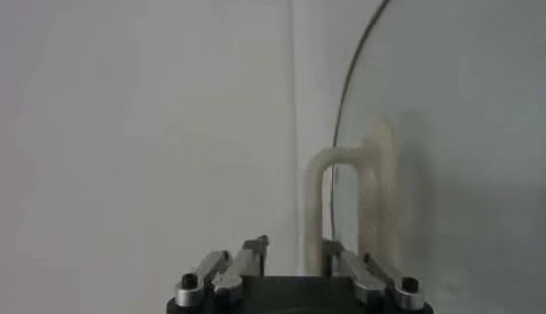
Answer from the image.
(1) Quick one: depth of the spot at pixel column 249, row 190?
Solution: It's 19.8 inches away.
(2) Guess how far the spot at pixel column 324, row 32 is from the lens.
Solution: About 14.3 inches from the camera.
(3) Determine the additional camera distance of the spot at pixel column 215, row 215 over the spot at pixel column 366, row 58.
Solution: 9.1 inches, approximately.
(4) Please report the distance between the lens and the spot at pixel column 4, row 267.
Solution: The depth is 18.6 inches.
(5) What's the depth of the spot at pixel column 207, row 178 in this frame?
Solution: The depth is 19.5 inches.
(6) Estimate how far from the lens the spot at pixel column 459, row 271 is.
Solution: The depth is 7.0 inches.
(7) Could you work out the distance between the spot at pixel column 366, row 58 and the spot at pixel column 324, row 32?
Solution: Around 4.3 inches, point to point.
